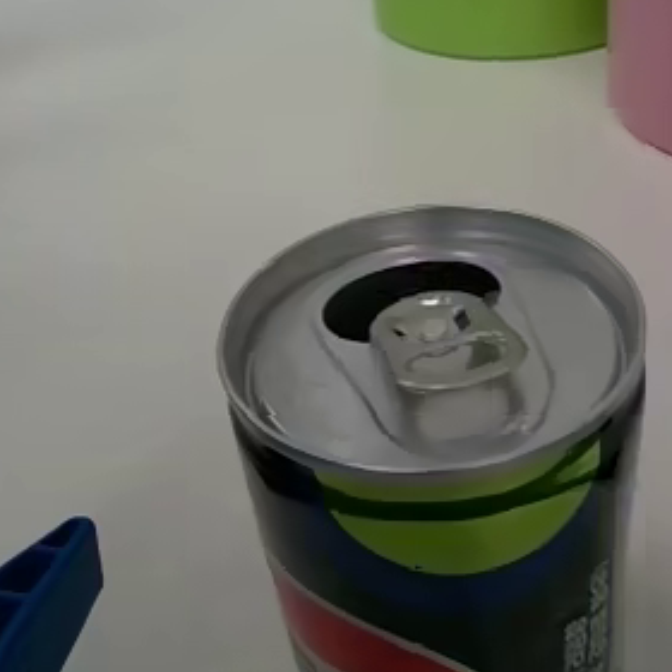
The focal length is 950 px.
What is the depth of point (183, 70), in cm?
46.3
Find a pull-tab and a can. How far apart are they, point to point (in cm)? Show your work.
Pull-tab: pixel (418, 344), depth: about 11.6 cm
Can: pixel (440, 466), depth: about 9.8 cm
Gap across the image: about 1.2 cm
Depth gap = 11.6 - 9.8 = 1.8 cm
Straight-line distance = sqrt(gap across the image^2 + depth gap^2) = sqrt(1.2^2 + 1.8^2) = 2.2 cm
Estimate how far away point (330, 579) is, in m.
0.110
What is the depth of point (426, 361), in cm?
11.4
